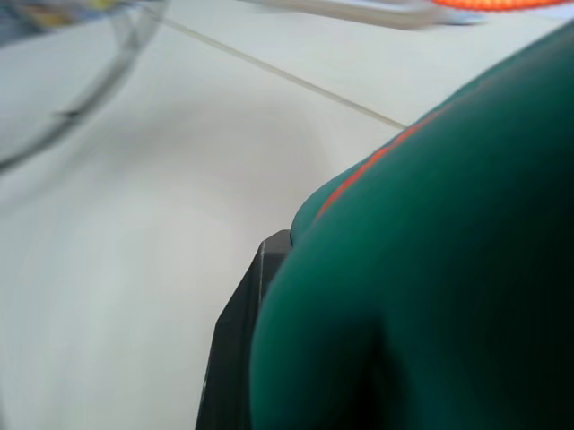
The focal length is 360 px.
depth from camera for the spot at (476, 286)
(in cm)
6.2
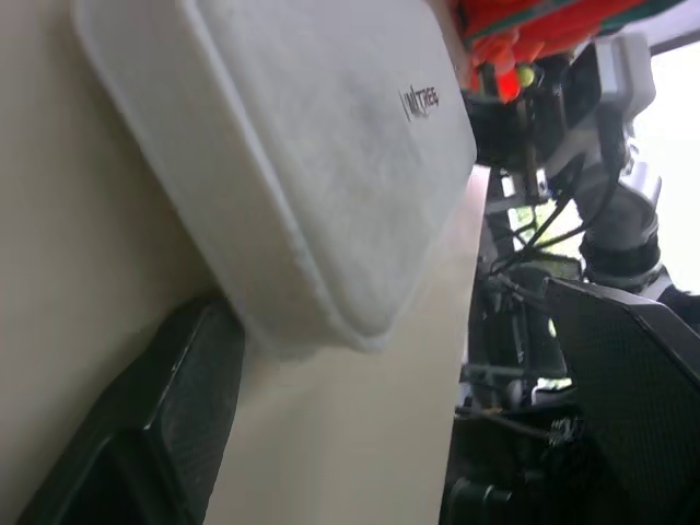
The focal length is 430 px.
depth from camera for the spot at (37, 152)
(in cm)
7.0
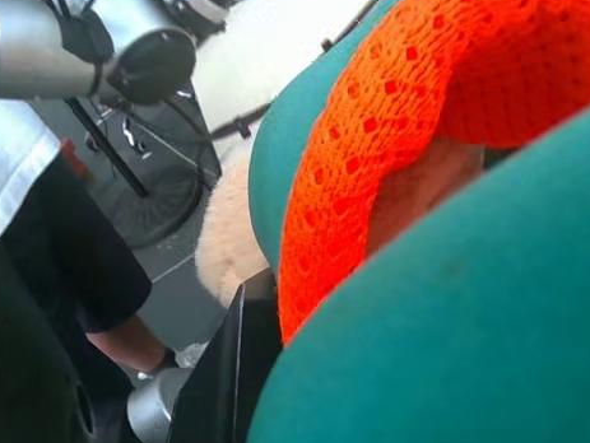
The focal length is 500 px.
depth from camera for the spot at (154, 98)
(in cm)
35.6
